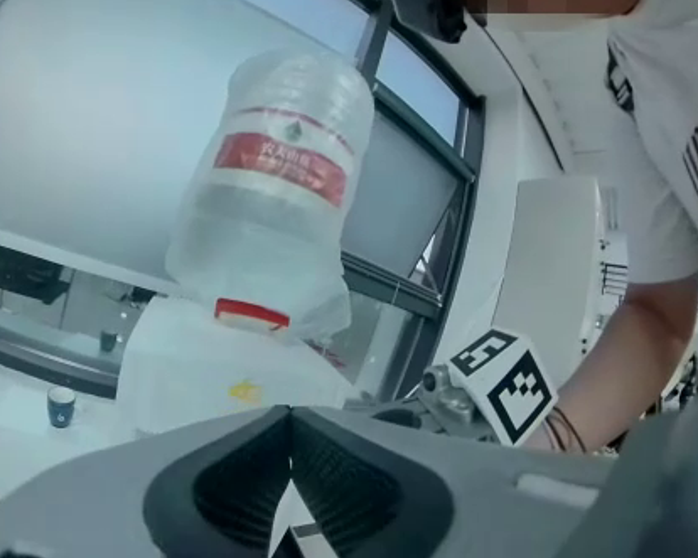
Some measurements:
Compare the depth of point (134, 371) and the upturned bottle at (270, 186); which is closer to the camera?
It looks like point (134, 371) is nearer.
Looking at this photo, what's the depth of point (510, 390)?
Estimated at 16.4 centimetres.
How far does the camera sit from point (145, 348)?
Somewhere near 20.0 centimetres.
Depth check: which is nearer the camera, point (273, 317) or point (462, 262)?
Should be point (273, 317).
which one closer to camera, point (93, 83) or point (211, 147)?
Should be point (211, 147).
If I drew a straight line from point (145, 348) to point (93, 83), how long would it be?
It's about 99.1 centimetres.
